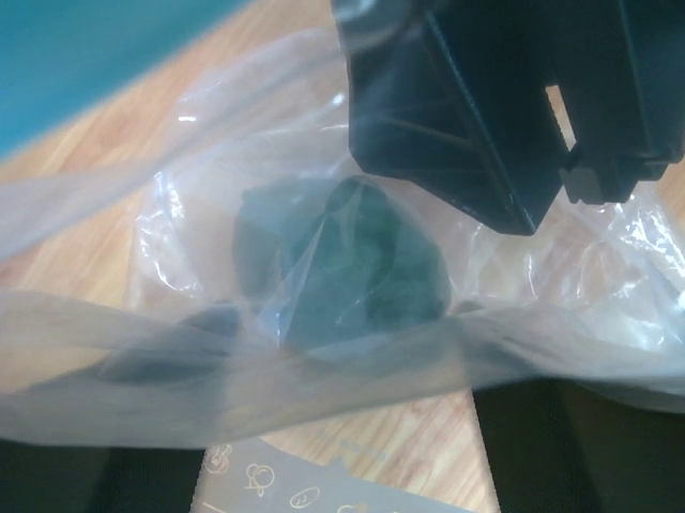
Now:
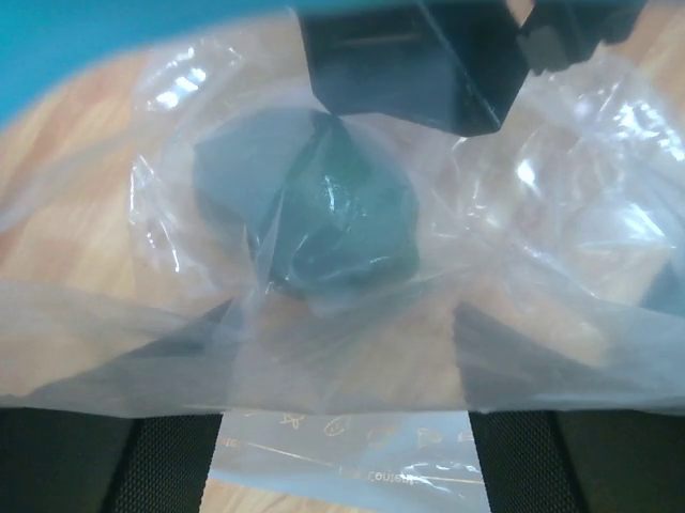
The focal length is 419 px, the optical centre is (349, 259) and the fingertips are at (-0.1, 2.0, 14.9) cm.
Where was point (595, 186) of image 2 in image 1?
[600, 289]
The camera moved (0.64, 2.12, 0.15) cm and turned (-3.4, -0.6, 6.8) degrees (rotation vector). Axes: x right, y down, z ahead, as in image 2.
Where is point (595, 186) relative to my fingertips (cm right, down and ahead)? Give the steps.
Same point in image 1: (600, 289)
Lens distortion: small
Corrected for the turn = (600, 289) rotated by (3.4, 0.6, -6.8) degrees = (606, 234)
Parallax in y = 234 - 186 = 48 px
Pixels from centre = 234 - 259 = -25 px
Depth = (focal length × move down - pixels from centre × move ahead) / parallax = (419 × 2.12 - (-25) × 0.15) / 48 = (888.28 - (-3.75)) / 48 = 892.03 / 48 = 18.6 cm
Right of the camera ≈ 11.1 cm
Down from the camera ≈ -3.3 cm
From the fingertips = (right, down, depth) - fingertips = (11.1, -3.3, 18.6) - (-0.1, 2.0, 14.9) = (11.2, -5.3, 3.7) cm
Would closing now pinch that exact spot? no
